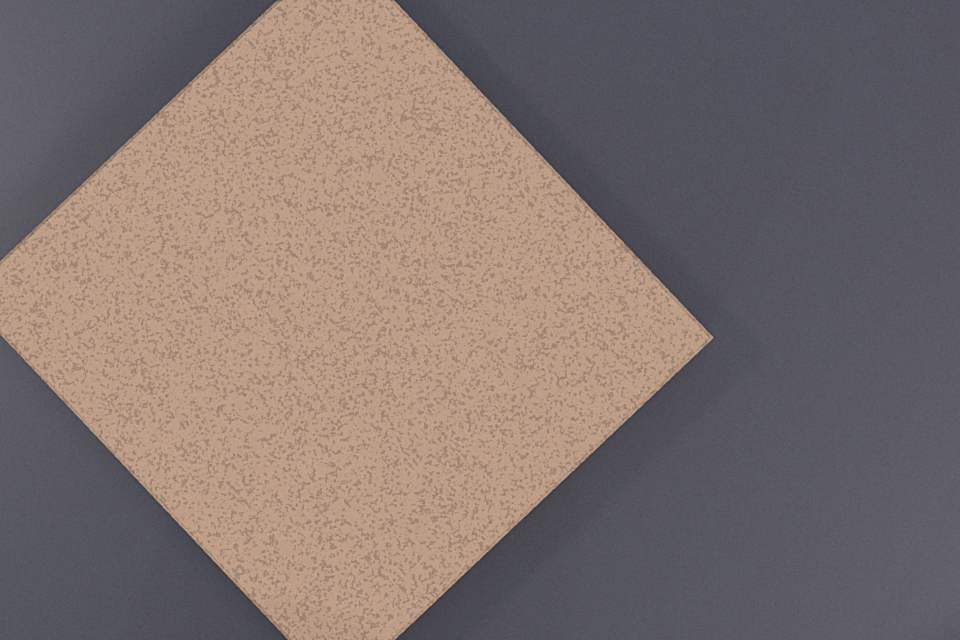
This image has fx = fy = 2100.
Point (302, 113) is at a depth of 44 centimeters.
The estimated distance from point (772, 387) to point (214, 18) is 15 centimeters.
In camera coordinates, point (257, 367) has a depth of 44 centimeters.
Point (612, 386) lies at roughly 44 centimeters from the camera.
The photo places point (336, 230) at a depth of 44 centimeters.
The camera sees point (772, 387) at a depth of 46 centimeters.
